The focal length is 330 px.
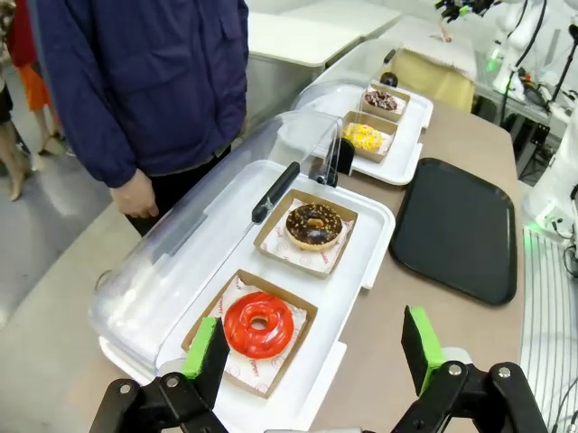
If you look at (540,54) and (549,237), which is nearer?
(549,237)

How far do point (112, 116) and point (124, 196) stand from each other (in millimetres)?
176

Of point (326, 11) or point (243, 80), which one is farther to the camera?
point (326, 11)

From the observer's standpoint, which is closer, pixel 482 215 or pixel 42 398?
pixel 482 215

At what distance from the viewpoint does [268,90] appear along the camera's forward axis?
2.077 m

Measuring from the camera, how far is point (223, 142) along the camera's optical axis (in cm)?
71.9

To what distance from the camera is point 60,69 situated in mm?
375

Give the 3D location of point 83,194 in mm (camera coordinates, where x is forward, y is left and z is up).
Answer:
(1749, 1272, 168)

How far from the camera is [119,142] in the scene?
0.517 m

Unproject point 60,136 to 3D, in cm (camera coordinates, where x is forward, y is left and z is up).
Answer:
(198.1, 172.1, 63.8)

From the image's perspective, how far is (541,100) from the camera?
4.271 ft

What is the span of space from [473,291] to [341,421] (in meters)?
0.319

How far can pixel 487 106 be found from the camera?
1599mm

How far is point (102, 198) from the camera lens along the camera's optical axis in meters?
1.731

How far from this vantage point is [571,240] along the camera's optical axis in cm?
74.7

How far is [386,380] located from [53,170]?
240.0 centimetres

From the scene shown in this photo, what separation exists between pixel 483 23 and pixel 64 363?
3.227 meters

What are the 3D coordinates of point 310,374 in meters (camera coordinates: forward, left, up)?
(0.395, -0.028, -0.200)

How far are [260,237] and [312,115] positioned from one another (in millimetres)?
206

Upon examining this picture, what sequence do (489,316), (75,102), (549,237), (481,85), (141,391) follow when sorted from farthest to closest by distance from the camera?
(481,85), (549,237), (489,316), (75,102), (141,391)

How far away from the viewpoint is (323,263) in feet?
1.682

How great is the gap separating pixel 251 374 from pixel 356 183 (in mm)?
423

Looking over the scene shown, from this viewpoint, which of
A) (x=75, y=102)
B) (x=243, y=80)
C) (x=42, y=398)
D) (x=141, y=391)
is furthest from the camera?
(x=42, y=398)
